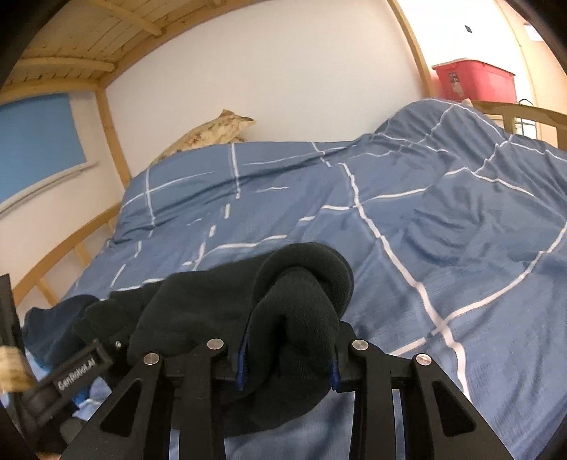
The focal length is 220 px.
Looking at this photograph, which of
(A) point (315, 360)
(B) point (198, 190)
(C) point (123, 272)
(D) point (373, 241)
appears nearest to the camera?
(A) point (315, 360)

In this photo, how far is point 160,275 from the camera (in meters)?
0.367

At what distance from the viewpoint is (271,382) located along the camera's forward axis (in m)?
0.086

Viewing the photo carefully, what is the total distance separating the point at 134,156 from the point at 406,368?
1.475 m

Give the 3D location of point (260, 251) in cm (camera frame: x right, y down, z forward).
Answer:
(-4.1, 1.2, 34.8)

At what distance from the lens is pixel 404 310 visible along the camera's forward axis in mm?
181

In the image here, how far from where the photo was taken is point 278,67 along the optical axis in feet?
2.691

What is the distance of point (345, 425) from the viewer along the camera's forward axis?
11.2cm

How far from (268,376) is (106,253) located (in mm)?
849

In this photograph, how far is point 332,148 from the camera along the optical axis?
2.652 ft

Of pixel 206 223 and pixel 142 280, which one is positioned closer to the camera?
pixel 142 280

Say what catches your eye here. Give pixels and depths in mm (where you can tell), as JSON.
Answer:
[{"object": "red bin", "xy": [475, 79]}, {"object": "pants", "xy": [301, 294], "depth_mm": 81}, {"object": "patterned pillow", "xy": [209, 132], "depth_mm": 704}]

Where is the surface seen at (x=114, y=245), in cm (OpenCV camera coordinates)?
(-66.8, 1.0, 66.0)

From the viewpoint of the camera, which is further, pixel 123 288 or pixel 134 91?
pixel 134 91

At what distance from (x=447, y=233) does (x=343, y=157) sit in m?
0.566

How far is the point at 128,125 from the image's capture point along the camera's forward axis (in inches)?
36.08

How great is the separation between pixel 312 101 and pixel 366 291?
1.009 m

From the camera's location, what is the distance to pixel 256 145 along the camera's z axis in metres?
0.745
